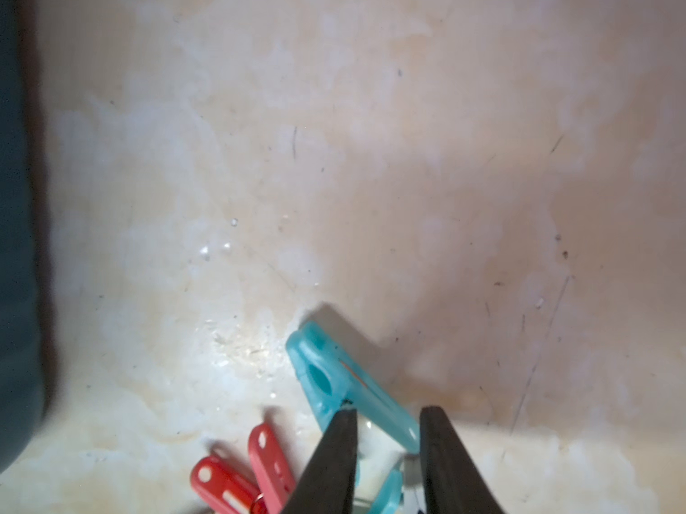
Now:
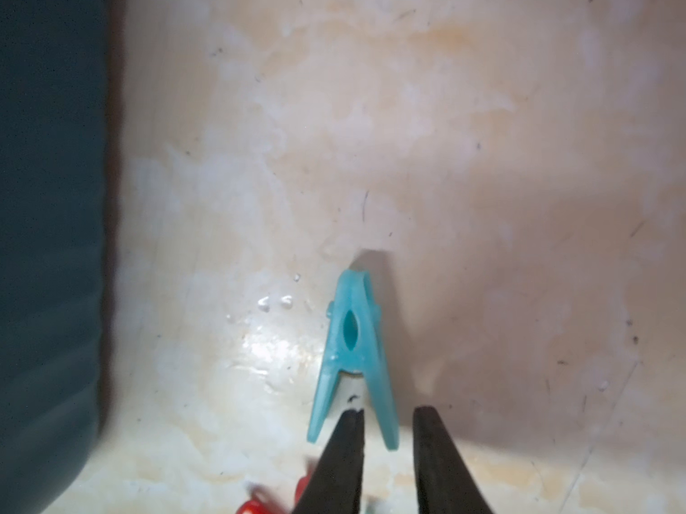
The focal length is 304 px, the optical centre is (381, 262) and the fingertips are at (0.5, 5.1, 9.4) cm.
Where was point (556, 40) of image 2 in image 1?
out of view
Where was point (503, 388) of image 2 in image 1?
[445, 315]
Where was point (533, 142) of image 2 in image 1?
[452, 65]
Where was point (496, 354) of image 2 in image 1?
[435, 282]
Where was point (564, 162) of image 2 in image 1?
[483, 83]
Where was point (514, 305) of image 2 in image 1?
[448, 231]
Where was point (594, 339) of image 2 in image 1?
[527, 258]
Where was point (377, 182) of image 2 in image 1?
[304, 117]
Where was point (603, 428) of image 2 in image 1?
[543, 346]
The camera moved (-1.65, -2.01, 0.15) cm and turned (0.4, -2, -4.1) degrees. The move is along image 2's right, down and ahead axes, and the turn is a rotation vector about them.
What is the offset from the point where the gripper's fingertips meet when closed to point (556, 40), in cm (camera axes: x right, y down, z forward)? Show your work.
In image 1: out of view, so can't triangulate
Estimated depth: about 8.6 cm
Right of the camera: about 4.9 cm
Down from the camera: about -5.8 cm
From the fingertips = (right, down, depth) - fingertips = (4.9, -5.8, 8.6) - (0.5, 5.1, 9.4) = (4.4, -10.9, -0.8) cm
Is that point where the fingertips would close? no
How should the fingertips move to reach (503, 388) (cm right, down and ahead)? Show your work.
In image 1: (445, 315)
Lens distortion: small
Without the rotation = (445, 315) rotated by (-0.4, 2, 4.1) degrees = (452, 322)
Shift in y = 322 - 388 = -66 px
Pixels from centre = 322 - 262 = 60 px
Depth = (focal length * move down - pixels from centre * move ahead) / shift = (304 * (-2.01) - 60 * 0.15) / (-66) = (-611.04 - 9) / (-66) = -620.04 / (-66) = 9.4 cm
Right of the camera: about 3.8 cm
Down from the camera: about 3.6 cm
From the fingertips = (right, down, depth) - fingertips = (3.8, 3.6, 9.4) - (0.5, 5.1, 9.4) = (3.3, -1.5, 0.0) cm
Is that point where the fingertips would close? maybe
